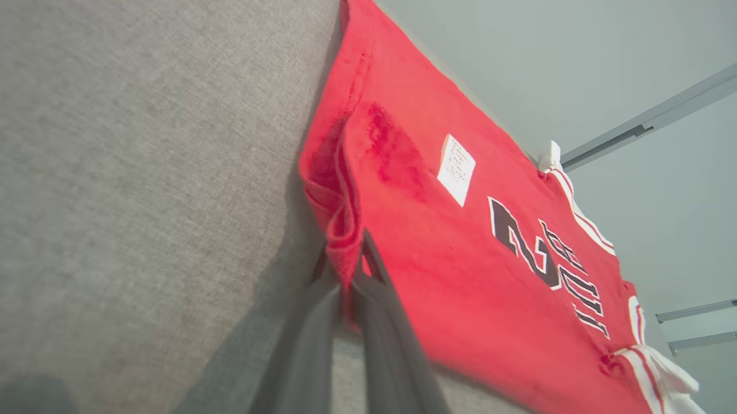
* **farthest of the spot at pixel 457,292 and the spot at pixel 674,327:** The spot at pixel 674,327.
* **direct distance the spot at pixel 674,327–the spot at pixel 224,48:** 1.76 metres.
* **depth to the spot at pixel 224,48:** 0.13 metres.
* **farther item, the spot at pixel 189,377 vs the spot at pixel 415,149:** The spot at pixel 415,149.
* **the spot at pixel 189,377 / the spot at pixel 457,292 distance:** 0.11 metres.
